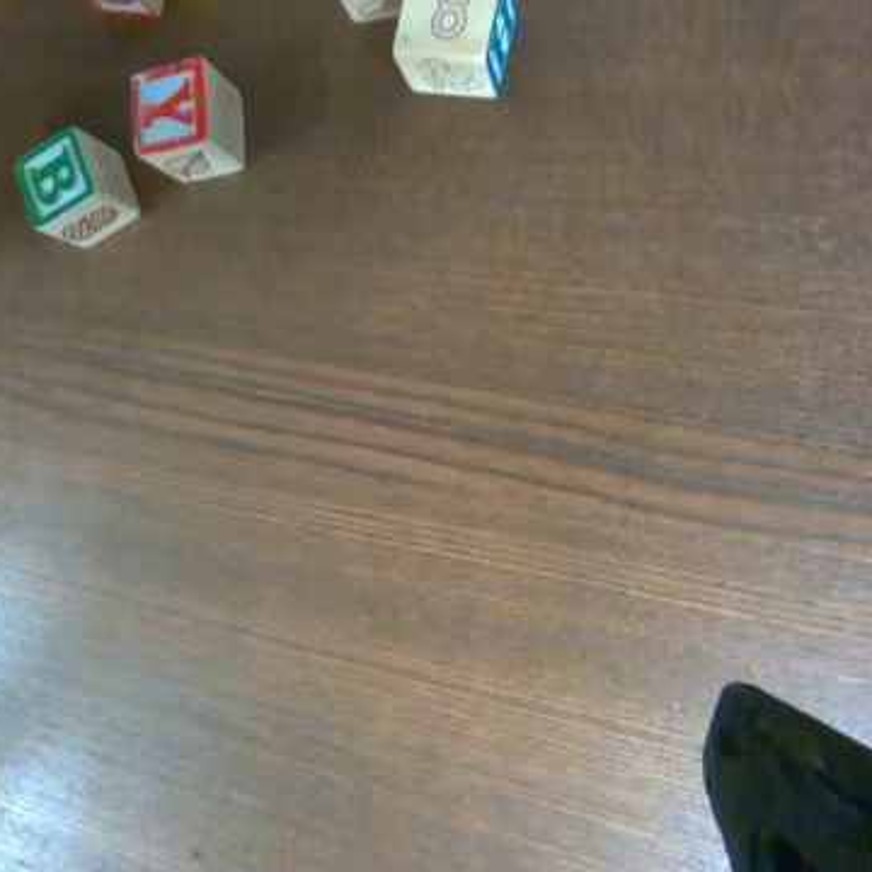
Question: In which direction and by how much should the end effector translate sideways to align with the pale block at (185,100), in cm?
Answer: 5.2 centimeters left

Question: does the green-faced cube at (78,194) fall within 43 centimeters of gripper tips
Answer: Yes

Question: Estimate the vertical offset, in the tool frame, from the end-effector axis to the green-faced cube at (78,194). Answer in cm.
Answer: 3.0 centimeters up

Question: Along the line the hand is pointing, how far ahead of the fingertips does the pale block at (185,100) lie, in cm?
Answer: ~23.3 centimeters

